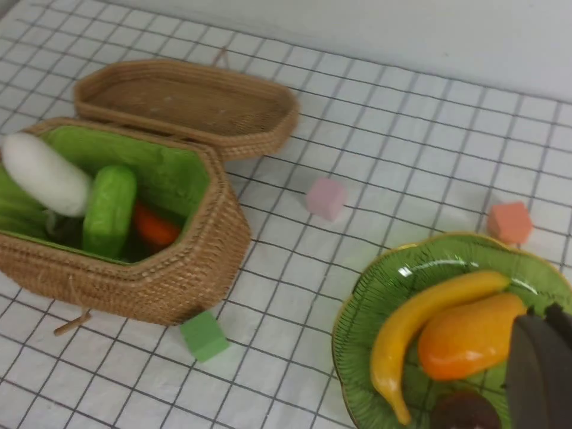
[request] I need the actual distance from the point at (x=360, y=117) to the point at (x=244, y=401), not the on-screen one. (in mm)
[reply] I get 403 millimeters.
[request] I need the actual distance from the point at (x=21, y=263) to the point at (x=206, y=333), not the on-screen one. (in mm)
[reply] I get 198 millimeters.
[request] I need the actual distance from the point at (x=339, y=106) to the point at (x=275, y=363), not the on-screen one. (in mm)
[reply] I get 373 millimeters.
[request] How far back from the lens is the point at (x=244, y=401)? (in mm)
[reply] Around 568 millimeters.
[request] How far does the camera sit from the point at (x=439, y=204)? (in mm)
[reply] Its depth is about 647 millimeters.
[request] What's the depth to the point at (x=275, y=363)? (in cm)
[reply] The camera is 58.2 centimeters from the point at (x=275, y=363).
